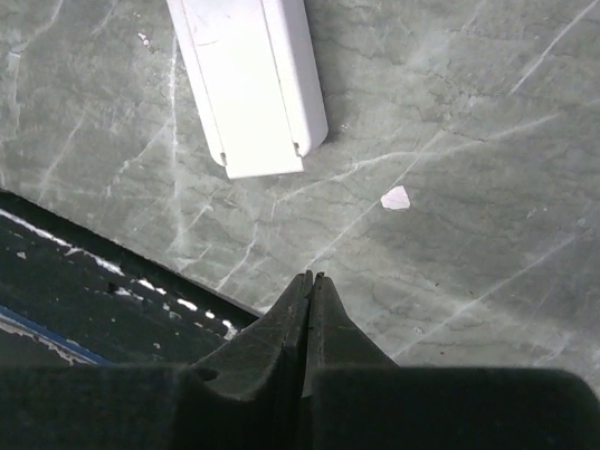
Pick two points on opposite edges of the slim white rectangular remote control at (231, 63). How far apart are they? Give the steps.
Real size ≈ 3.8 cm
Edge pixels: (187, 72), (311, 48)
Size in the image = √((311 − 187)² + (72 − 48)²) = 126 px
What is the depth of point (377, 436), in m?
0.03
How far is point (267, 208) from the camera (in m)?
0.18
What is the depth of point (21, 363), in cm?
25.9
